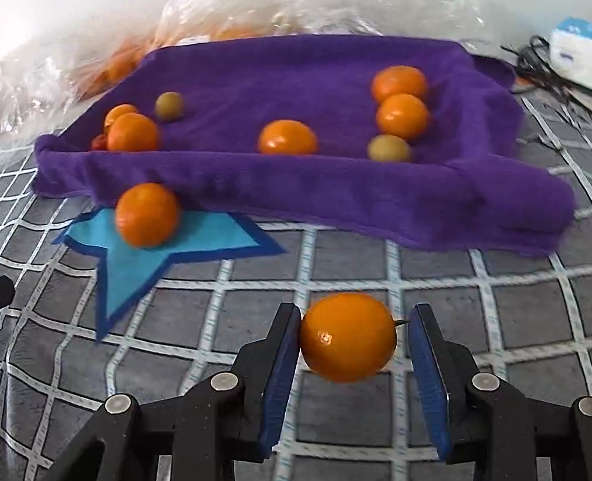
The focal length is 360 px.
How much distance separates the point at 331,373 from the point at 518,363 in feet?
0.268

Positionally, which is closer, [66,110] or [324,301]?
[324,301]

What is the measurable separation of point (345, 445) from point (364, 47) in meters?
0.319

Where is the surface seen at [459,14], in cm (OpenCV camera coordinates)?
(17.9, -26.4, 32.6)

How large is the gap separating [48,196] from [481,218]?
1.063 feet

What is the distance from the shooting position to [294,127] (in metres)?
0.209

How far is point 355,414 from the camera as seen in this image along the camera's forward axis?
126 mm

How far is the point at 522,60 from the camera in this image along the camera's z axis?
321 millimetres

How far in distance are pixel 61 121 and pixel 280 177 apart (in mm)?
329

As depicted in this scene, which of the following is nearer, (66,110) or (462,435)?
(462,435)

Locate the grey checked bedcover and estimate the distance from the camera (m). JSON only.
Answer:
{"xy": [523, 291], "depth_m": 0.142}

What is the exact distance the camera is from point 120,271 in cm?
19.6

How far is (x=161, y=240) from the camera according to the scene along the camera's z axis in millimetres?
200

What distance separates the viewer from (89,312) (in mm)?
177

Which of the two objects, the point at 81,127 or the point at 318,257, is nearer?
the point at 318,257

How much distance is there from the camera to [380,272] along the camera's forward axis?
16.7 cm

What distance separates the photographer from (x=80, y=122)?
27.5 centimetres

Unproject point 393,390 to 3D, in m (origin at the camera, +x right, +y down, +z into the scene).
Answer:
(0.036, 0.059, 0.130)
